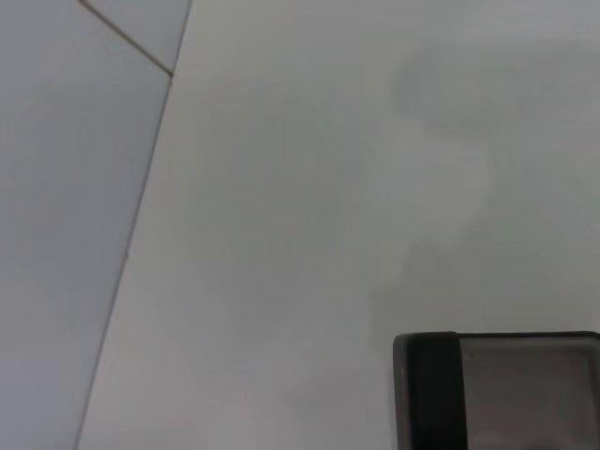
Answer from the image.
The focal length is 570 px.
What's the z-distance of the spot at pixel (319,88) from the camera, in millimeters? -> 379
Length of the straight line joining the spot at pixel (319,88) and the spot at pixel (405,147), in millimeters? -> 78
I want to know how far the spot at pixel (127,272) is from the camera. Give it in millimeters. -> 405
